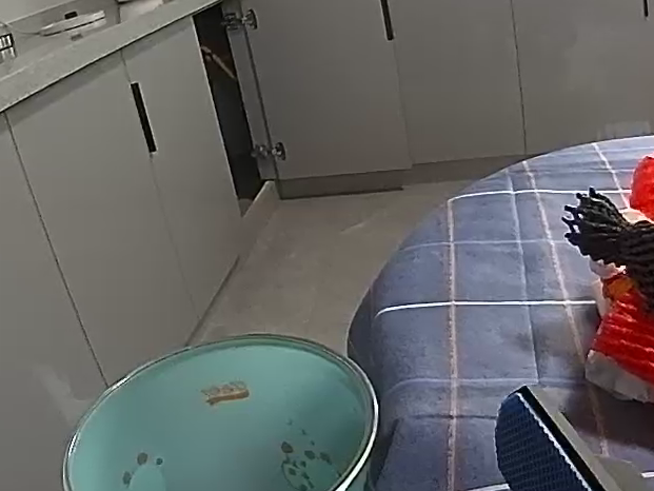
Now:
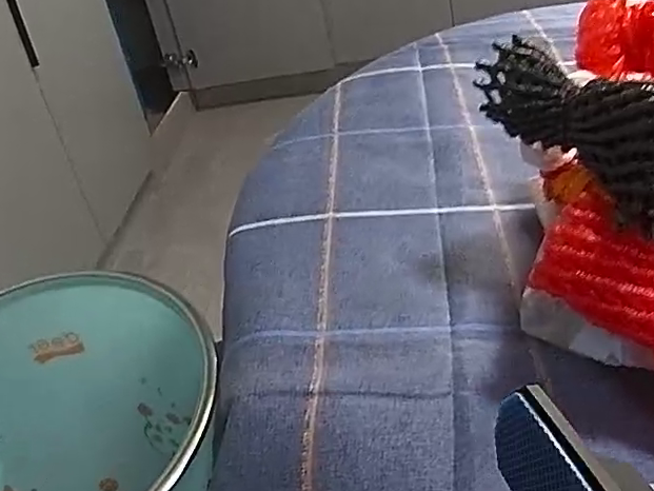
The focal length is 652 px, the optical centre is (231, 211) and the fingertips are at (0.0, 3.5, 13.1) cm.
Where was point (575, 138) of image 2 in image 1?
[625, 259]
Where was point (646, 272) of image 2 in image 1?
out of view
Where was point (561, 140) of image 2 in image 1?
[616, 259]
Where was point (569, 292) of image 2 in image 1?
[615, 353]
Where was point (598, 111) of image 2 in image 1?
[639, 242]
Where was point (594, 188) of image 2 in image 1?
[634, 290]
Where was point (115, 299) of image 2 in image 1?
[285, 357]
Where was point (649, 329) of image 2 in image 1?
out of view
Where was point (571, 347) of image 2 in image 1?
[615, 390]
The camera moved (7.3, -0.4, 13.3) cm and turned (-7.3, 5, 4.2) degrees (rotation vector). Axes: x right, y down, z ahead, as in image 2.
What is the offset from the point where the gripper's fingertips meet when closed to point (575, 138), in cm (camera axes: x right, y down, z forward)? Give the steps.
Same point in image 1: (625, 259)
Lens distortion: too large to triangulate
Depth by eye ≈ 21.0 cm
Right of the camera ≈ 12.4 cm
Down from the camera ≈ -2.6 cm
From the fingertips = (right, down, depth) - fingertips = (12.4, -2.6, 21.0) - (0.0, 3.5, 13.1) = (12.4, -6.1, 7.9) cm
Would closing now pinch that exact spot? no
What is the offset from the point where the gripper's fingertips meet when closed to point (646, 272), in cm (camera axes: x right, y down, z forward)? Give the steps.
Same point in image 1: out of view, so can't triangulate
Depth by eye ≈ 17.6 cm
Right of the camera ≈ 13.2 cm
Down from the camera ≈ 1.9 cm
From the fingertips = (right, down, depth) - fingertips = (13.2, 1.9, 17.6) - (0.0, 3.5, 13.1) = (13.2, -1.6, 4.5) cm
Would closing now pinch that exact spot? no
